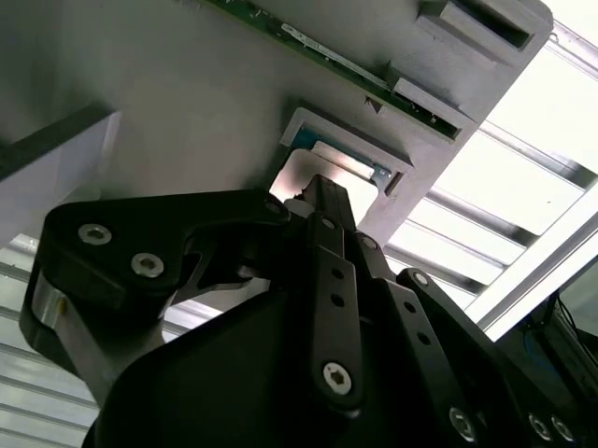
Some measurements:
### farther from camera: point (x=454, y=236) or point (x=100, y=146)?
Point (x=454, y=236)

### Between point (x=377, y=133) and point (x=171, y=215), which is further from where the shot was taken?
Point (x=377, y=133)

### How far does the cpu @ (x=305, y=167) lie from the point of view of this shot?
158 millimetres

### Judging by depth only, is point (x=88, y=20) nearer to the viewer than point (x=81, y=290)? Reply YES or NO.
NO

